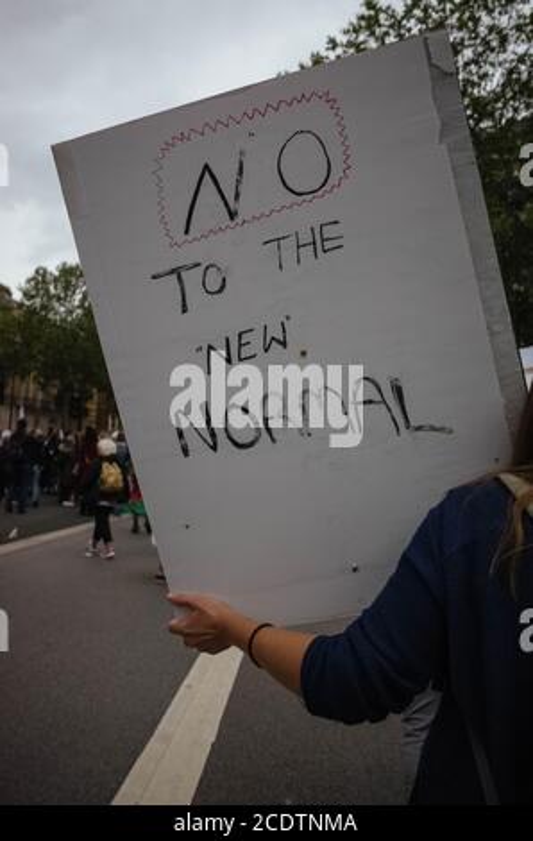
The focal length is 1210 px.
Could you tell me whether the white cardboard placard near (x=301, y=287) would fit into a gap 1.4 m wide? yes
